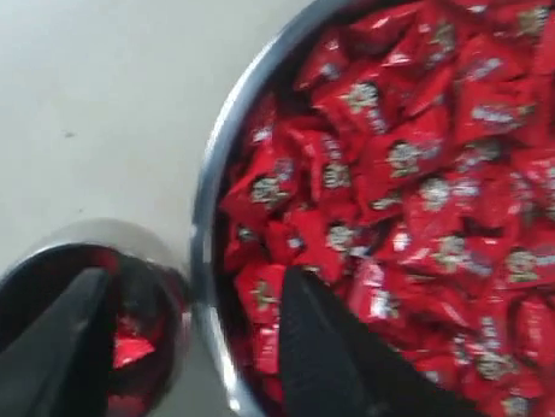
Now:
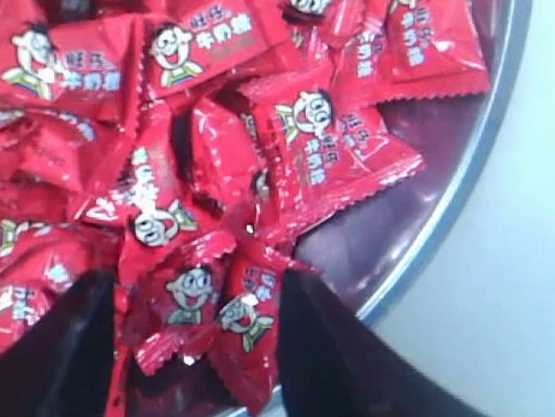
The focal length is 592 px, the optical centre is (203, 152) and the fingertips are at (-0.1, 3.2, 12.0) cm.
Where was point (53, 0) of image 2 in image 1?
[467, 222]
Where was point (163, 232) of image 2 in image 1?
[498, 370]
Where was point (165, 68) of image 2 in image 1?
[513, 272]
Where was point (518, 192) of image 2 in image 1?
out of view
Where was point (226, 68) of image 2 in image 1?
[553, 280]
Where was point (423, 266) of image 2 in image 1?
out of view
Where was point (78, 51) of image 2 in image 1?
[475, 251]
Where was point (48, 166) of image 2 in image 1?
[445, 310]
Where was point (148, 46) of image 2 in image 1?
[504, 257]
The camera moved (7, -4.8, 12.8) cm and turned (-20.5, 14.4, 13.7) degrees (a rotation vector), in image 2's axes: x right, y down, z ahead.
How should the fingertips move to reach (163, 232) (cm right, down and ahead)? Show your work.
Same point in image 1: (498, 370)
Lens distortion: small
With the camera's turn undone = (498, 370) rotated by (20.5, -14.4, -13.7) degrees = (335, 92)
Disparity in x = 335 - 163 = 172 px
Pixels from centre = 335 - 203 = 132 px
Depth = (focal length × move right - pixels from centre × move ahead) / disparity = (592 × 7 - 132 × 12.8) / 172 = (4144 - 1689.6) / 172 = 2454.4 / 172 = 14.3 cm
Right of the camera = (x - centre x) × depth / focal length = (163 - 203) × 14.3 / 592 = -1.0 cm
Down from the camera = (y - centre y) × depth / focal length = (232 - 152) × 14.3 / 592 = 1.9 cm
Offset = (right, down, depth) - fingertips = (-1.0, 1.9, 14.3) - (-0.1, 3.2, 12.0) = (-0.9, -1.3, 2.3) cm
Between the fingers? no
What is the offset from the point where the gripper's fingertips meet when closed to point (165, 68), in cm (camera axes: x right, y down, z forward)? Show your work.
Same point in image 1: (513, 272)
Lens distortion: small
With the camera's turn undone = (513, 272) rotated by (20.5, -14.4, -13.7) degrees = (338, 3)
Disparity in x = 338 - 165 = 173 px
Pixels from centre = 338 - 203 = 135 px
Depth = (focal length × move right - pixels from centre × move ahead) / disparity = (592 × 7 - 135 × 12.8) / 173 = (4144 - 1728) / 173 = 2416 / 173 = 14.0 cm
Right of the camera = (x - centre x) × depth / focal length = (165 - 203) × 14.0 / 592 = -0.9 cm
Down from the camera = (y - centre y) × depth / focal length = (68 - 152) × 14.0 / 592 = -2.0 cm
Offset = (right, down, depth) - fingertips = (-0.9, -2.0, 14.0) - (-0.1, 3.2, 12.0) = (-0.8, -5.2, 2.0) cm
Between the fingers? no
